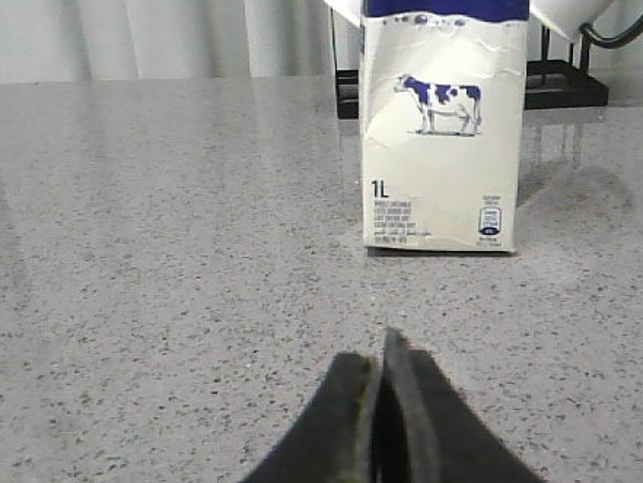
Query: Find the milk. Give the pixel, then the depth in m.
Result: 442,92, 0.310 m
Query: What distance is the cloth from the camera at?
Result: No cloth in view.
